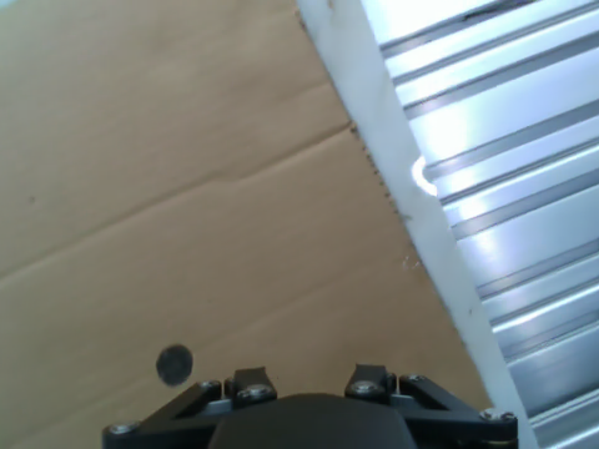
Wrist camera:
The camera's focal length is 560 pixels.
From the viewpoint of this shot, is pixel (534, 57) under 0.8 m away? Yes
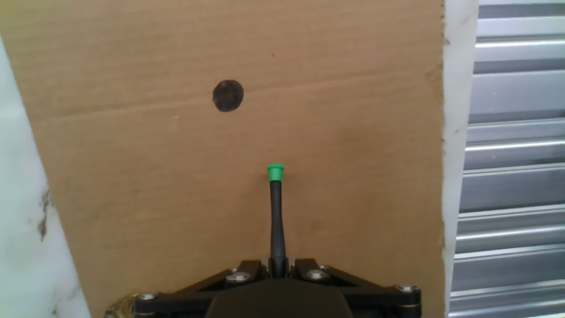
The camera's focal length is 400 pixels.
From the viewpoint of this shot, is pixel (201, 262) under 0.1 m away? No
